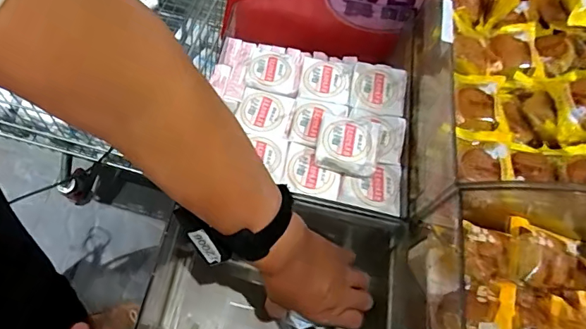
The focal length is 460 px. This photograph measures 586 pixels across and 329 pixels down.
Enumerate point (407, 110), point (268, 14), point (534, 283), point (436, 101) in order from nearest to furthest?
point (534, 283)
point (436, 101)
point (407, 110)
point (268, 14)

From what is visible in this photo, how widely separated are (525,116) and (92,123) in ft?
1.356

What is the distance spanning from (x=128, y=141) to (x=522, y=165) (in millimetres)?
365

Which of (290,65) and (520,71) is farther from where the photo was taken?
(290,65)

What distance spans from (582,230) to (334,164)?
227mm

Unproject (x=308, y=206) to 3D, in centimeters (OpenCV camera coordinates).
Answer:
(1.3, 4.2, 49.5)

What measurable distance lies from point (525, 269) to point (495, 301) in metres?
0.047

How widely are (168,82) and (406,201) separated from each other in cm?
32.6

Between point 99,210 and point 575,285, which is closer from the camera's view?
point 575,285

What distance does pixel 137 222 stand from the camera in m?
1.243

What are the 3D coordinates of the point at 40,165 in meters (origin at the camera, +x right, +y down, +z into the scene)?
(-0.710, 0.002, 1.204)

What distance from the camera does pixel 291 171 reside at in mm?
514

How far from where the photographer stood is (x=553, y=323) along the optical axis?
0.391m

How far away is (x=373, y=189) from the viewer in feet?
1.697

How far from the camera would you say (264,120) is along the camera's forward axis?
0.535 metres

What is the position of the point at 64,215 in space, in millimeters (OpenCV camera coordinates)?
(-624, 139, 1188)

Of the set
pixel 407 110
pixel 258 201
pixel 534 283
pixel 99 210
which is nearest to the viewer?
pixel 258 201

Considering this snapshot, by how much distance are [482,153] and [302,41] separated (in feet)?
1.317

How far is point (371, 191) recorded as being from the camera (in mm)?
516

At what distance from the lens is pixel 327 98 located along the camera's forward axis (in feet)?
1.855

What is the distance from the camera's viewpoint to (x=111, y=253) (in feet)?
3.924

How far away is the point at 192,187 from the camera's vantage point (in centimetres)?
34.0

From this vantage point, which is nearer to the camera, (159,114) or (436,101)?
(159,114)
